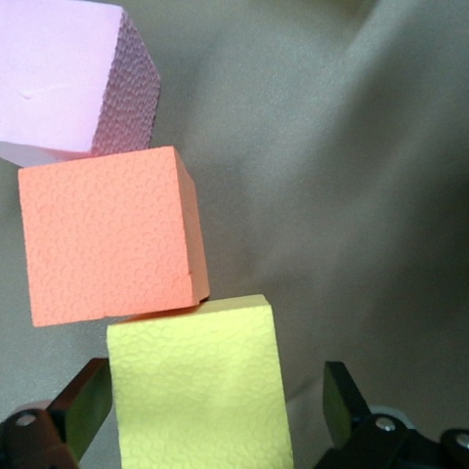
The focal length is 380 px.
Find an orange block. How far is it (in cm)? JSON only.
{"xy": [106, 235], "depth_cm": 13.7}
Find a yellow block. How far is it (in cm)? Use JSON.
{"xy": [199, 386], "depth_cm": 13.1}
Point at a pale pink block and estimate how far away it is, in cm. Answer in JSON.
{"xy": [38, 78], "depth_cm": 14.5}
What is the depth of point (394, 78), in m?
0.202
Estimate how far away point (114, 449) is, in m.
0.193
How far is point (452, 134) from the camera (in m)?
0.199
